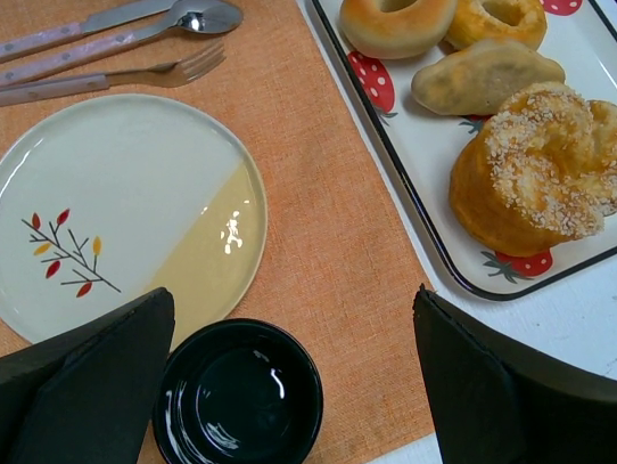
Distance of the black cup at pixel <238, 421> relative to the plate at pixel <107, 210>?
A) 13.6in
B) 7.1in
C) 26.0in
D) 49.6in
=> B
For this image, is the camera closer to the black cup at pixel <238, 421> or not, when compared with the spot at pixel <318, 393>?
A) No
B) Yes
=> A
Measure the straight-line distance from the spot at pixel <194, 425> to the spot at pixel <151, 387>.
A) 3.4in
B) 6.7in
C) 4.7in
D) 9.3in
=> B
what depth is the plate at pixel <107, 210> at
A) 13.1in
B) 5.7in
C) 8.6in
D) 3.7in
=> A
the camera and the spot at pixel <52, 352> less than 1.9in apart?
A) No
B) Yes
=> A
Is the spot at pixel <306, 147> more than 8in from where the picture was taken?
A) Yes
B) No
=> A
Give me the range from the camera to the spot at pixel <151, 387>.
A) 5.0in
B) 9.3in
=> A
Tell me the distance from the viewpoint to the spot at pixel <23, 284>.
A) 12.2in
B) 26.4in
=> A
